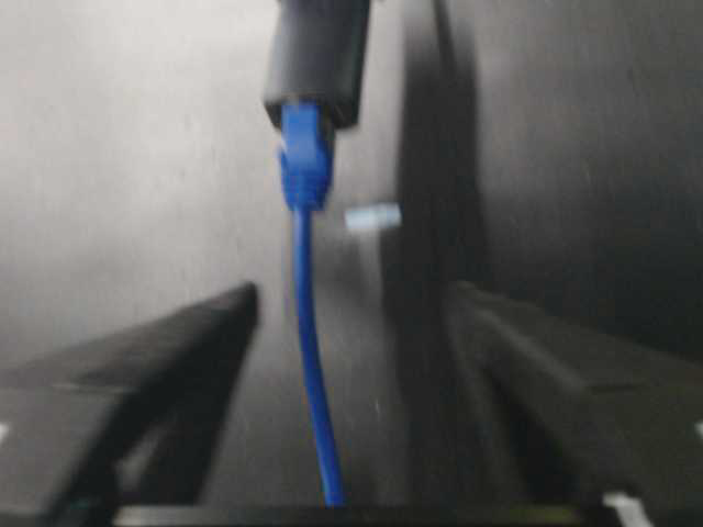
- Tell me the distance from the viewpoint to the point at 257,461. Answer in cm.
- 21.1 cm
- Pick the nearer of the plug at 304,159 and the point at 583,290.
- The plug at 304,159
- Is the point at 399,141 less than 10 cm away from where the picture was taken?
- No
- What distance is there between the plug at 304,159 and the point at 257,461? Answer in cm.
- 9.1 cm
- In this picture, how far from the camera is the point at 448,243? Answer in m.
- 0.231 m
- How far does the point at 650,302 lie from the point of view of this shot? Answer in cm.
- 21.5 cm
